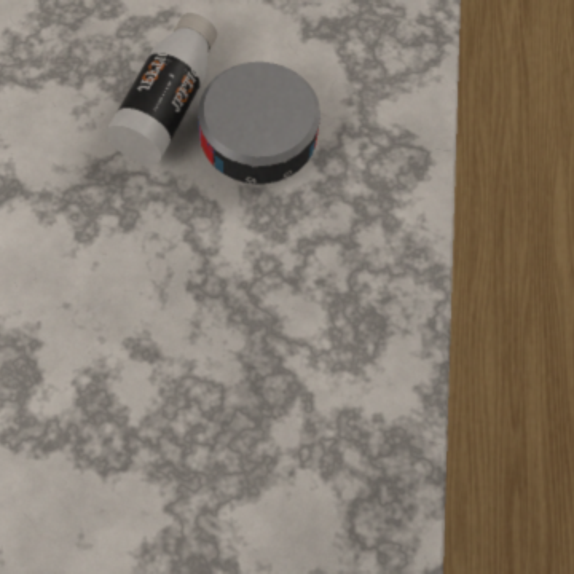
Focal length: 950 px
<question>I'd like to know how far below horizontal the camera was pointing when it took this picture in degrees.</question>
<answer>66 deg</answer>
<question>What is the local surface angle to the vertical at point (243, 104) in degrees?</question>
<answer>90 deg</answer>
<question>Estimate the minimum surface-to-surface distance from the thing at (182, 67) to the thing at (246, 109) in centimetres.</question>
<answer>0.8 cm</answer>
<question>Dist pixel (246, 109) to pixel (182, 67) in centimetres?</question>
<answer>5.5 cm</answer>
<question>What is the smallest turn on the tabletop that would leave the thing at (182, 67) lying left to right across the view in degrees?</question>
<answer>68 deg</answer>
